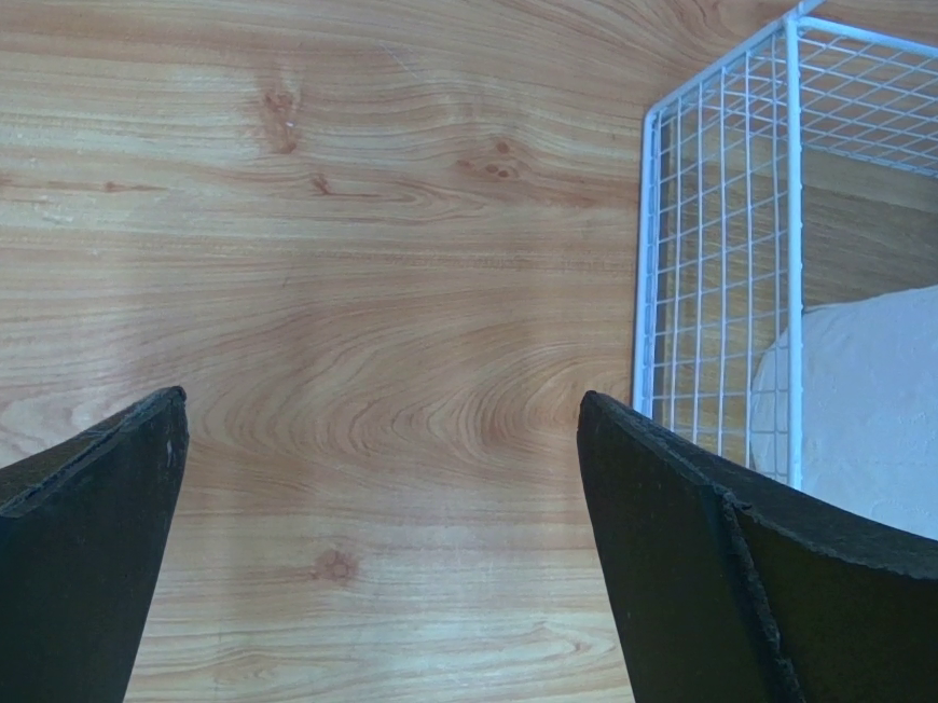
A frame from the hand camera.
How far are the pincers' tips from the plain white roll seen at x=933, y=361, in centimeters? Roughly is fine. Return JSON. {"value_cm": 19}
